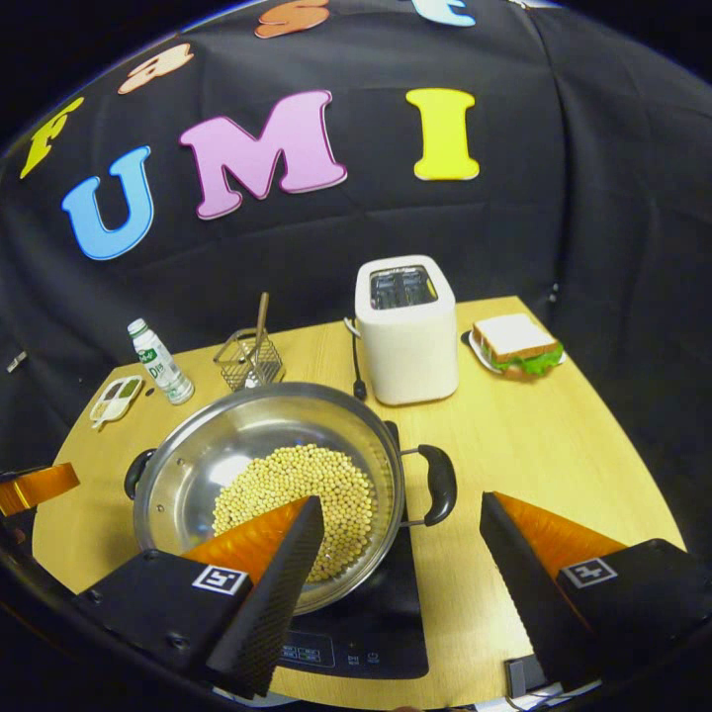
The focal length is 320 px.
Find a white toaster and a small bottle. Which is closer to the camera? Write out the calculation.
White toaster: pixel (406, 305), depth ≈ 37.7 cm
Small bottle: pixel (151, 352), depth ≈ 45.9 cm
Depths: 37.7 < 45.9
Answer: white toaster
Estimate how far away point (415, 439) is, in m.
0.404
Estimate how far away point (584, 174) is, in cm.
59.2
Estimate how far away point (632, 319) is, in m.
0.667
